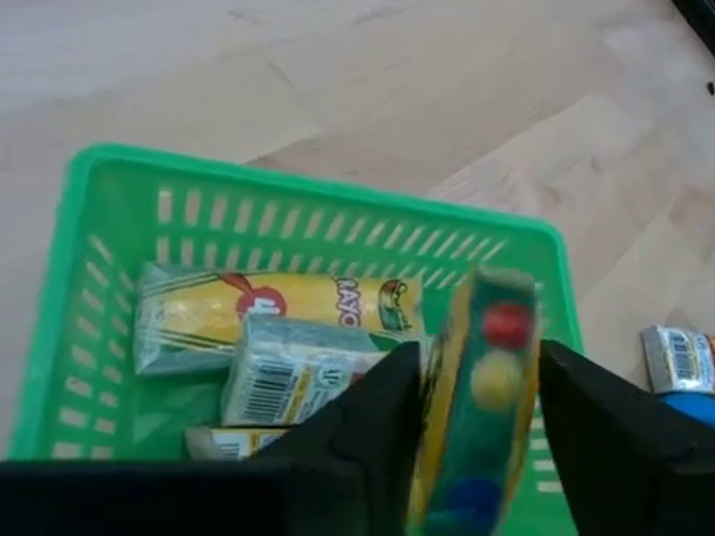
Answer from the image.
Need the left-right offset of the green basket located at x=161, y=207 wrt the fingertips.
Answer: Left: 8.5 centimeters
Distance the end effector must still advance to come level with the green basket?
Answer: 3.4 centimeters
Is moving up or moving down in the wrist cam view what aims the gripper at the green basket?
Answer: Up
